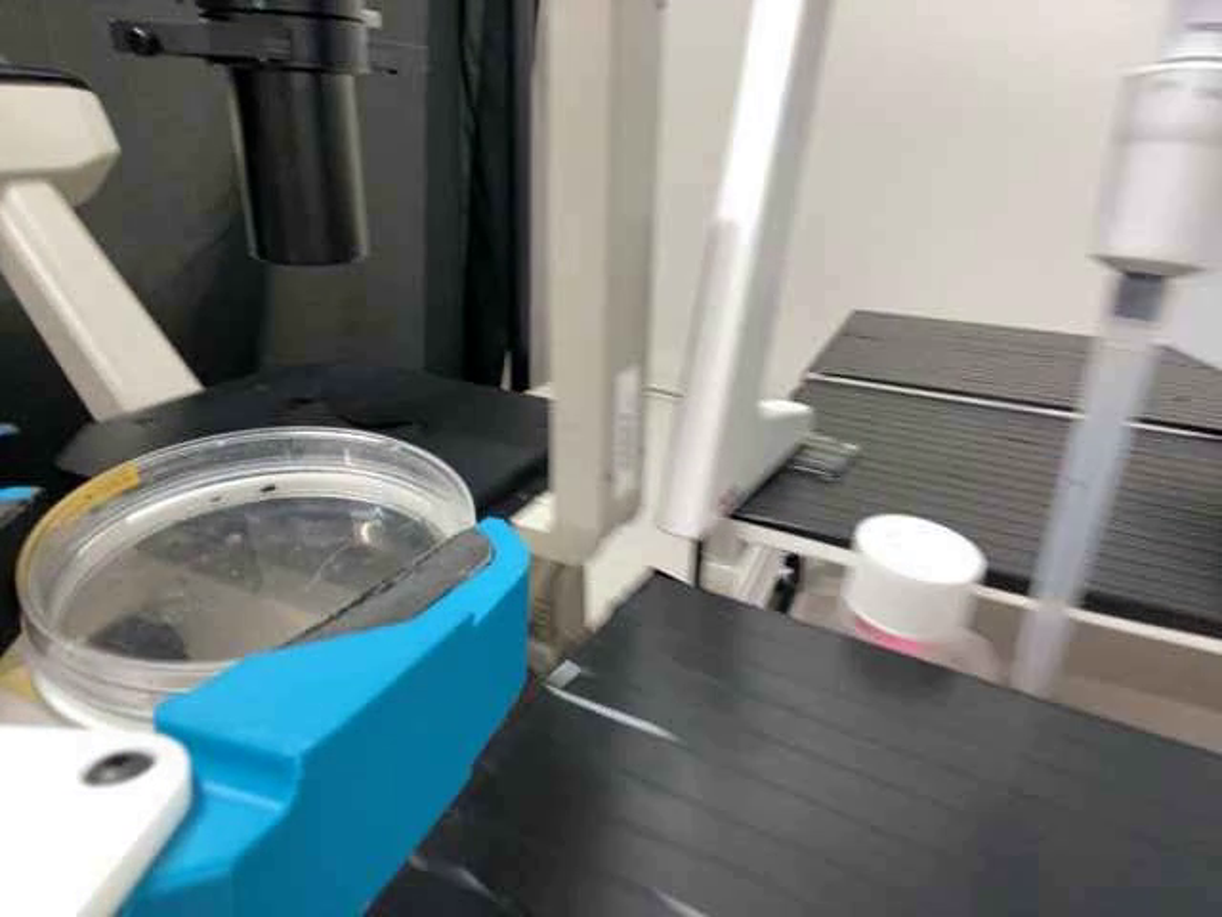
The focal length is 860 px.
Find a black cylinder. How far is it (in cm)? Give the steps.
Position in the image: (294, 115)
Opposite edges: (242, 169), (360, 159)
Apparent span = √((360 - 242)² + (169 - 159)²) = 118 px
Actual span ≈ 4.4 cm
Distance = focal length × actual span / apparent span = 860 × 4.4 / 118 = 32.1 cm
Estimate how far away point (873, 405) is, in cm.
52.0
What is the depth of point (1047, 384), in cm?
58.3
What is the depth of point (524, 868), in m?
0.189
